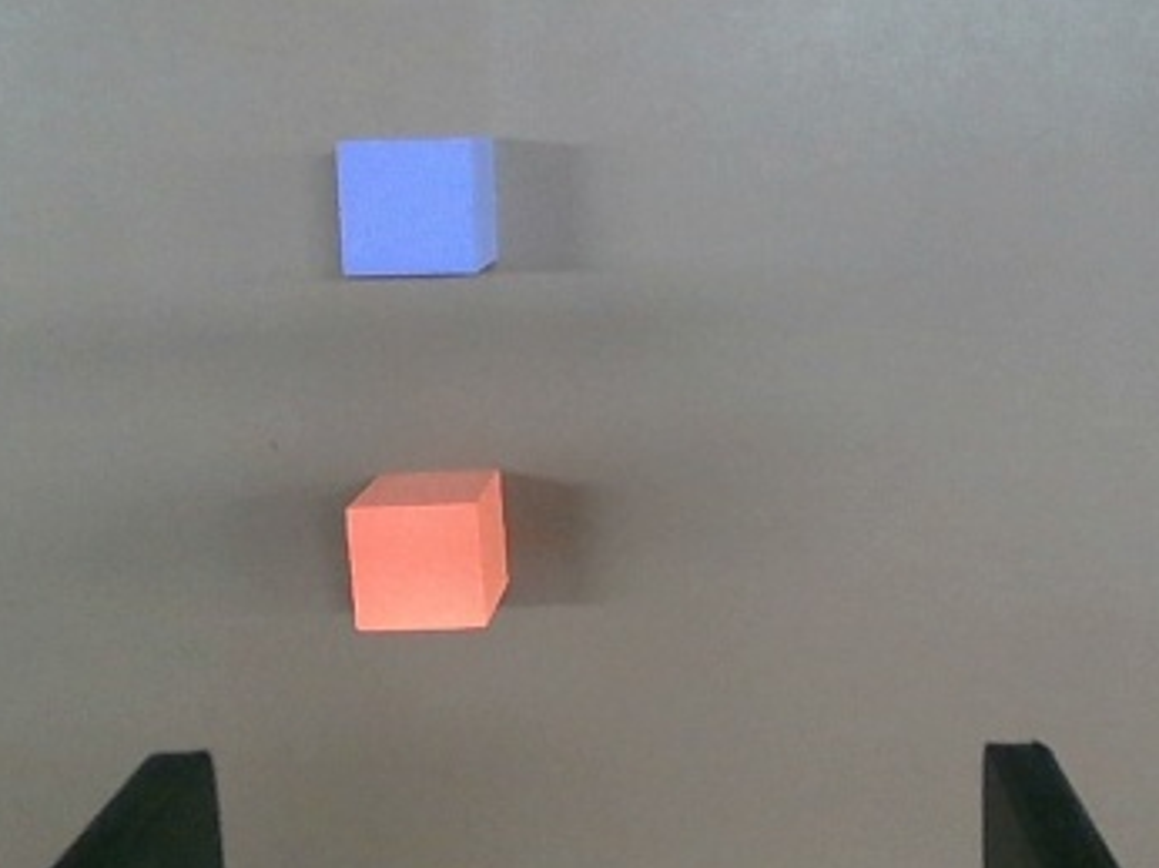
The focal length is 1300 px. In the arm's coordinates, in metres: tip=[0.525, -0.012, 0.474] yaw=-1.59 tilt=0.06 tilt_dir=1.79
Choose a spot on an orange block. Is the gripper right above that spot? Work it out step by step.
Orange block: pixel (423, 527)
Where the gripper would land: (715, 292)
Gap right in the image ≈ -0.134 m
Gap up in the image ≈ -0.102 m
Image right, in the arm's axes = (cos(yaw), sin(yaw)) = (cos(-1.59), sin(-1.59)) = (-0.019, -1.000)
Image up, in the arm's axes = (-sin(yaw), cos(yaw)) = (1.000, -0.019)
Move = gap right × image right + gap up × image up = -0.134 × (-0.019, -1.000) + (-0.102) × (1.000, -0.019) = (-0.099, 0.136) m
New position = tip + move = (0.525, -0.012) + (-0.099, 0.136) = (0.426, 0.124) m
Distance to move = √((-0.099)² + 0.136²) = 0.168 m
Lined up (within 0.02 m)? 0.168 ≥ 0.02, so no
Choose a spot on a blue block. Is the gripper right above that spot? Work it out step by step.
Blue block: pixel (417, 199)
Where the gripper would land: (715, 292)
Gap right in the image ≈ -0.129 m
Gap up in the image ≈ 0.050 m
Image right, in the arm's axes = (cos(yaw), sin(yaw)) = (cos(-1.59), sin(-1.59)) = (-0.019, -1.000)
Image up, in the arm's axes = (-sin(yaw), cos(yaw)) = (1.000, -0.019)
Move = gap right × image right + gap up × image up = -0.129 × (-0.019, -1.000) + 0.050 × (1.000, -0.019) = (0.052, 0.128) m
New position = tip + move = (0.525, -0.012) + (0.052, 0.128) = (0.577, 0.116) m
Distance to move = √(0.052² + 0.128²) = 0.138 m
Lined up (within 0.02 m)? 0.138 ≥ 0.02, so no
